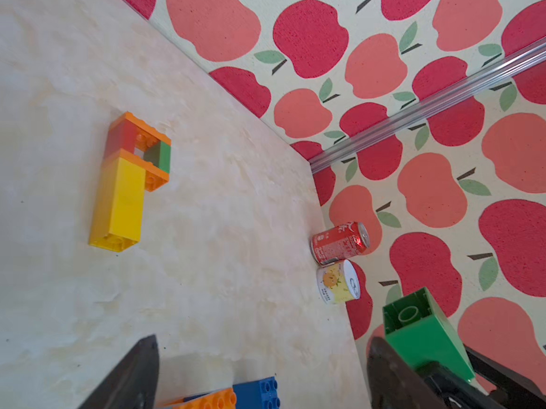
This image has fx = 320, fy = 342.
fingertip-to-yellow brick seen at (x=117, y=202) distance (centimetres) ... 24.0
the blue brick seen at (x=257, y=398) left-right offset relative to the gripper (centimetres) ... left: 0.6
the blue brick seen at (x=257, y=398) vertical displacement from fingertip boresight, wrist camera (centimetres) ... down: 27.0
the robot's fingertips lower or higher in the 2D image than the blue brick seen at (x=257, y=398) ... higher
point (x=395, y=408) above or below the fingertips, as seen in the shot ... below
